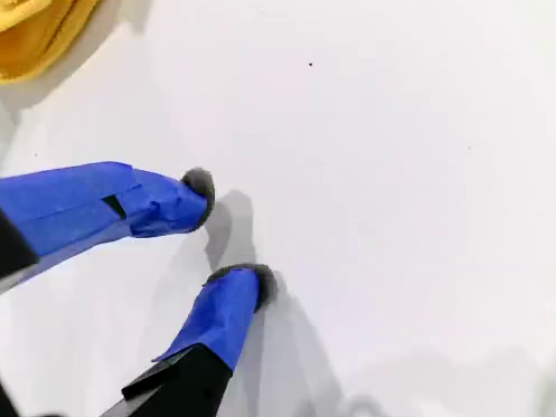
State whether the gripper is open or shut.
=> The gripper is open, with a gap between its fingertips.
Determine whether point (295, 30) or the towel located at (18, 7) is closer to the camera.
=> Point (295, 30).
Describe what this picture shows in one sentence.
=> Two gripper fingers wrapped in blue tape with dark grey tips reach over a plain white surface, with part of a yellow-orange cloth-like item in the top left corner.
